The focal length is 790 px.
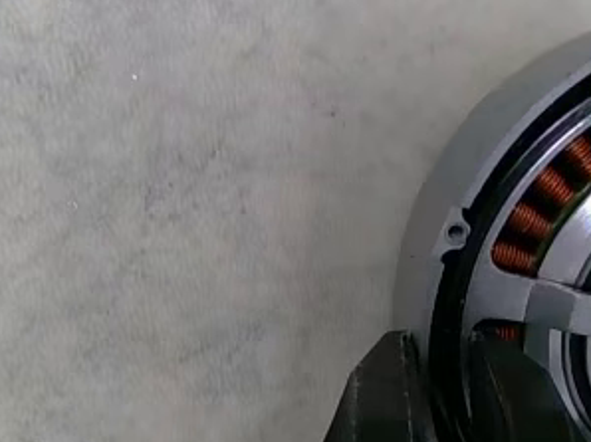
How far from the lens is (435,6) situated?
5.61 inches

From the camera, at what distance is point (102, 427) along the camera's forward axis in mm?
132

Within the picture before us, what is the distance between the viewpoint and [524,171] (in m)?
0.104

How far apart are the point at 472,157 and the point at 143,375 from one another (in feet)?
0.227

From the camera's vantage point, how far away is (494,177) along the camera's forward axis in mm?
105

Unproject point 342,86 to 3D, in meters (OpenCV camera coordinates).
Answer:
(0.009, -0.024, 0.138)

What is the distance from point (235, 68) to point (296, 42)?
1.2 cm

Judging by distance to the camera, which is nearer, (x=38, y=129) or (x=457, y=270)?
(x=457, y=270)

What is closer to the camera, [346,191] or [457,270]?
[457,270]

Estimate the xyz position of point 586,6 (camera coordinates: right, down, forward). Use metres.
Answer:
(0.058, -0.042, 0.151)

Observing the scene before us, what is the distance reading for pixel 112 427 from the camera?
0.132 metres

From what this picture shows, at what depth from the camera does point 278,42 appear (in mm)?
135

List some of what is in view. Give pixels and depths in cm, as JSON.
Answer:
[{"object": "housing", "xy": [522, 157], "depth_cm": 9.5}]

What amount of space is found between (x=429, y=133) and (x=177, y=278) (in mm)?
53

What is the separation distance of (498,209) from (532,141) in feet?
0.053

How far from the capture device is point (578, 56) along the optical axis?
0.312 feet

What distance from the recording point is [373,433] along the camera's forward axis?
7.5 cm
